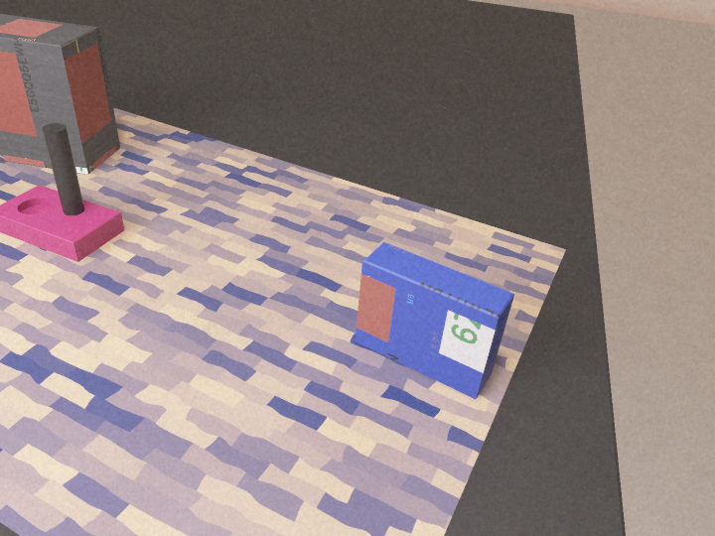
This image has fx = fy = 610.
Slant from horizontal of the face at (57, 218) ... 0°
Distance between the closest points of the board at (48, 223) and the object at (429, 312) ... 17 cm
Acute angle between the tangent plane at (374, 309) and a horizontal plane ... 90°
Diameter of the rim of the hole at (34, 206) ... 2 cm
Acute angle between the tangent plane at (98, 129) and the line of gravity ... 0°
